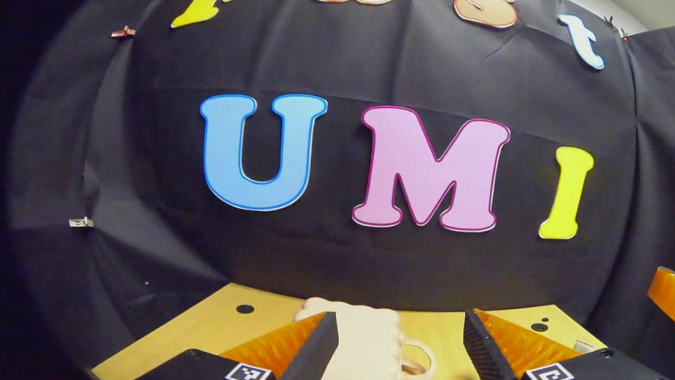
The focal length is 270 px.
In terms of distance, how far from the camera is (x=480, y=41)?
0.547 m

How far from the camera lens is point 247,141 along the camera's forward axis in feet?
2.066

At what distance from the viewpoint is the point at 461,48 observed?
556 mm

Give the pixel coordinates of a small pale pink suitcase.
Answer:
(362,361)

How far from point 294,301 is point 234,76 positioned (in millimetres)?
728

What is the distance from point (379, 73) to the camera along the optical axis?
0.585 meters

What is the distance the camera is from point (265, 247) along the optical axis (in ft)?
2.268

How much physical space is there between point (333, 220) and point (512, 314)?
2.076ft

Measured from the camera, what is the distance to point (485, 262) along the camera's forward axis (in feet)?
1.964

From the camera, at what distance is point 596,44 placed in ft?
1.527

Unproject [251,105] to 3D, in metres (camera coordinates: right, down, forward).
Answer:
(-0.227, -0.237, 0.621)

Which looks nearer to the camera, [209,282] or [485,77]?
[485,77]

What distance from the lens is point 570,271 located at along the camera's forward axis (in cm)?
55.6

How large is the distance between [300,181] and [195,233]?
0.388 meters

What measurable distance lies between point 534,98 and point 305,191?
674mm

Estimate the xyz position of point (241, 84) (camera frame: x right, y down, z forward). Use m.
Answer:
(-0.269, -0.305, 0.620)
